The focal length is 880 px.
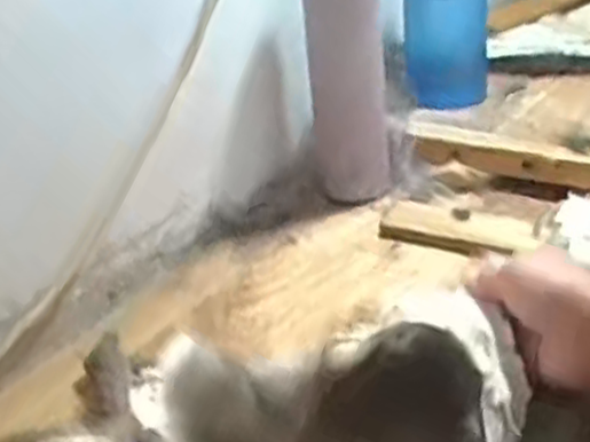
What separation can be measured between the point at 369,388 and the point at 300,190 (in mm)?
361

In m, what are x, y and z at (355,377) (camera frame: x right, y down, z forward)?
(0.030, 0.078, 0.443)

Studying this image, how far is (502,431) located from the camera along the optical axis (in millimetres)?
428

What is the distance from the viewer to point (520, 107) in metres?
0.816

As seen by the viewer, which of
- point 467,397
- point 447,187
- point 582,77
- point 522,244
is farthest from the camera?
point 582,77

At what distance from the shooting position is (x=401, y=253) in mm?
680

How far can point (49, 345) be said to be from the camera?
63.1cm

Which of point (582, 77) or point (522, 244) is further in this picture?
point (582, 77)

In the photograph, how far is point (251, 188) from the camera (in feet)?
2.583

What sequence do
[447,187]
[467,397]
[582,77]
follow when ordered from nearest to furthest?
1. [467,397]
2. [447,187]
3. [582,77]

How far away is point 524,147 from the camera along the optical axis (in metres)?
0.743

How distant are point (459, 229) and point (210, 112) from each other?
24.2cm

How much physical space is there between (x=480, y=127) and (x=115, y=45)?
1.055 feet

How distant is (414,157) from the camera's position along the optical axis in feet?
2.520

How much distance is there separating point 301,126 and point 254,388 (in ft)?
1.162

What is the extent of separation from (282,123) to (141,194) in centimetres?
15.7

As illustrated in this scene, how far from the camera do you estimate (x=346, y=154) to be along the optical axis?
764mm

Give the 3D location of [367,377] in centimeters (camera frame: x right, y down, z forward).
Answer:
(3.6, 7.8, 44.1)

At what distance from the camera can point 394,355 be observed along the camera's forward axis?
1.443 ft

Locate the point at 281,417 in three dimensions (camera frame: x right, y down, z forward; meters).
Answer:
(-0.007, 0.099, 0.447)

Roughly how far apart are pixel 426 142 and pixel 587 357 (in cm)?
36.3

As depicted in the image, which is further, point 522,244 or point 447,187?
point 447,187

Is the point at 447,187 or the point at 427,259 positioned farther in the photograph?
the point at 447,187
